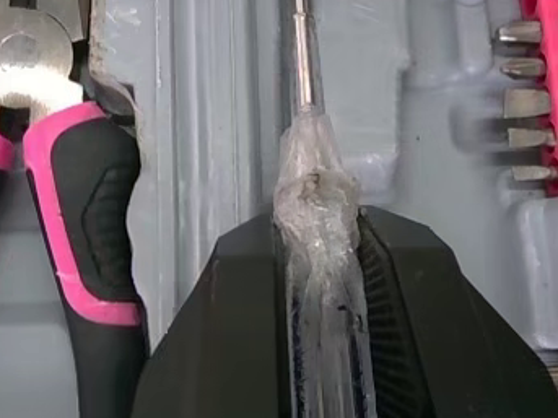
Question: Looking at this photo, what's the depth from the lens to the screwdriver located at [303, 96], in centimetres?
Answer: Close to 12.7 cm.

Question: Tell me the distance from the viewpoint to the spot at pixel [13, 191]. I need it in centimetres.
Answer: 13.2 cm from the camera.

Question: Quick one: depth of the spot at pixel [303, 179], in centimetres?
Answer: Maybe 9.7 cm.

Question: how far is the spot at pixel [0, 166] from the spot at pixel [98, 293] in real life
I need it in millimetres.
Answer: Roughly 33 mm in a straight line.

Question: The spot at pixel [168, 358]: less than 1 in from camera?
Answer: No

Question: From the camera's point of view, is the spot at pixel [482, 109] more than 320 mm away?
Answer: No

